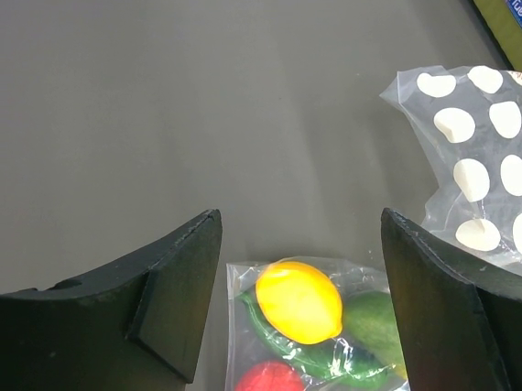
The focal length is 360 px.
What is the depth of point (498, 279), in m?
0.083
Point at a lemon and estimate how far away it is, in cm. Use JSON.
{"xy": [298, 301], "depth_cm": 31.5}
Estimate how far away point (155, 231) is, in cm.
37.2
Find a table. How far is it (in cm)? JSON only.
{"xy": [302, 217], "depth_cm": 39.0}
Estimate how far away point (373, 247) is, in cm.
39.0
